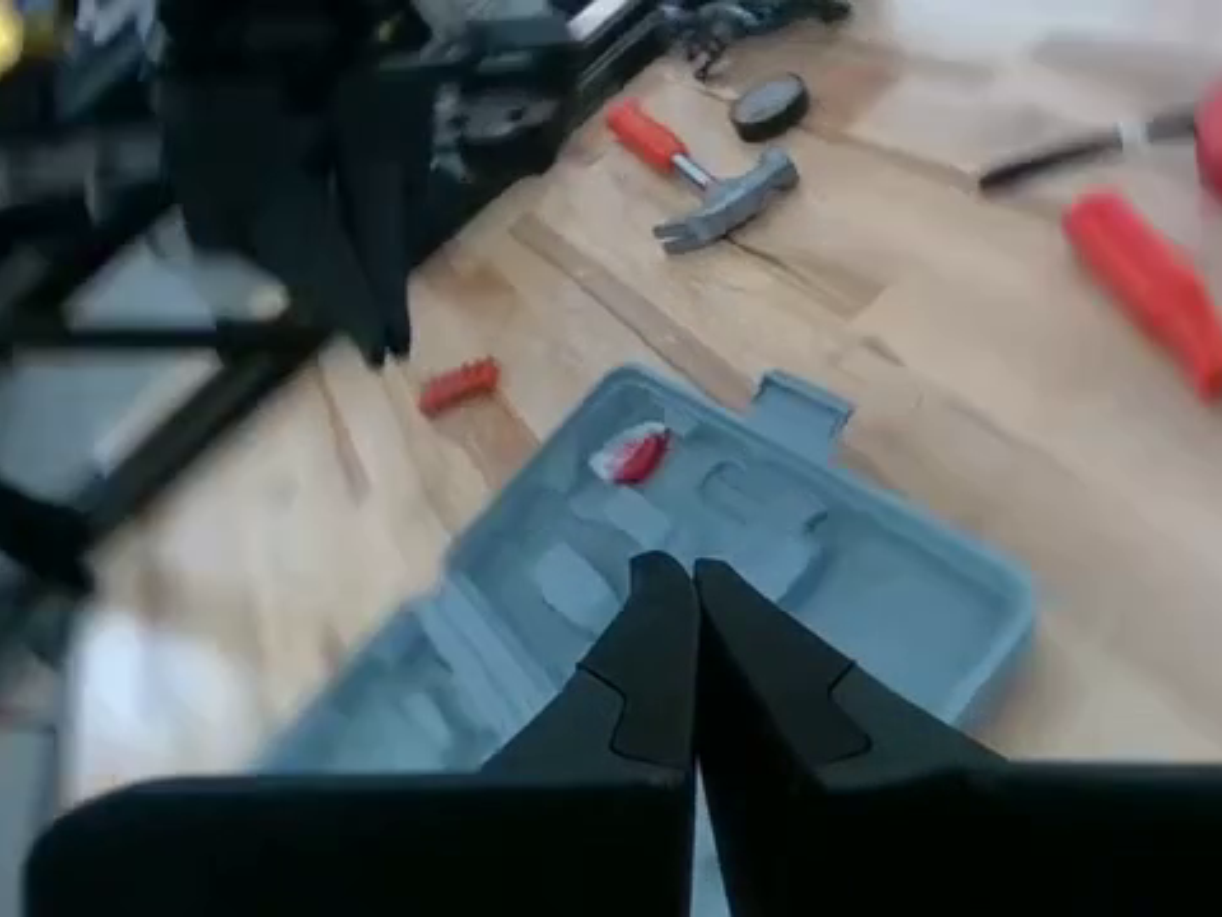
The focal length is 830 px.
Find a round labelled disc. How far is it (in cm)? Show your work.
Location: (772, 105)
Edge pixels: (734, 126), (805, 91)
Size in the image = √((805 - 734)² + (126 - 91)²) = 79 px
True size ≈ 4.1 cm
Depth = focal length · true size / size in the image = 830 · 4.1 / 79 = 43.1 cm
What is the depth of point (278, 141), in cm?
21.9
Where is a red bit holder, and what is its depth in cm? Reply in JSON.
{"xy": [462, 383], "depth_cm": 45.6}
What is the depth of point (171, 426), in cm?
61.2
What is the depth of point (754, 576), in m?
0.274
